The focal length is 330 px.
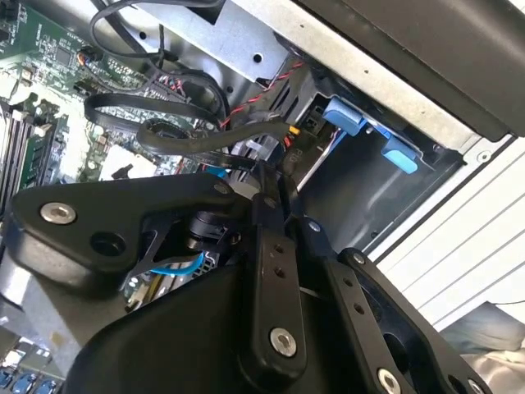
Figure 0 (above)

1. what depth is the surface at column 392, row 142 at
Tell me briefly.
Looks like 0.144 m.
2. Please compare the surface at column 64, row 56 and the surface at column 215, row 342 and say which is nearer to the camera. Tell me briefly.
the surface at column 215, row 342
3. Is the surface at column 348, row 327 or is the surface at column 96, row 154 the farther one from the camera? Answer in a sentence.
The surface at column 96, row 154 is further.
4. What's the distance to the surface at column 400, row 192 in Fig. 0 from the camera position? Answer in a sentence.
That's 0.169 m.
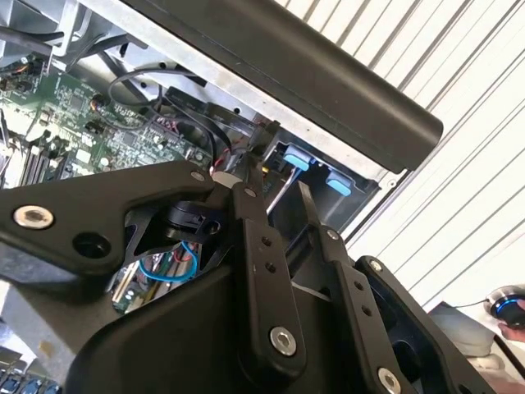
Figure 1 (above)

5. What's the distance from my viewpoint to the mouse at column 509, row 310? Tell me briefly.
Estimated at 0.458 m.
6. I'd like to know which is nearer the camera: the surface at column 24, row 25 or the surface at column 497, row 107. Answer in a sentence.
The surface at column 24, row 25 sits closer.
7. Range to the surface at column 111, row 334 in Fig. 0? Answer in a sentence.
Its depth is about 0.060 m.
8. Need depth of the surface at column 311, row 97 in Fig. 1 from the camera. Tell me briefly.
Around 0.172 m.
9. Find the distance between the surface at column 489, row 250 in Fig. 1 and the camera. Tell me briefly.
0.416 m.
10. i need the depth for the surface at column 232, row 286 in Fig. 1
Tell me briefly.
Maybe 0.082 m.
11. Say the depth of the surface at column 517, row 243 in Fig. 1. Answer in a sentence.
The depth is 0.410 m.
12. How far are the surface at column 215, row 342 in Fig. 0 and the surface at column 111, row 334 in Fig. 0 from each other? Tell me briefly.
Around 0.021 m.
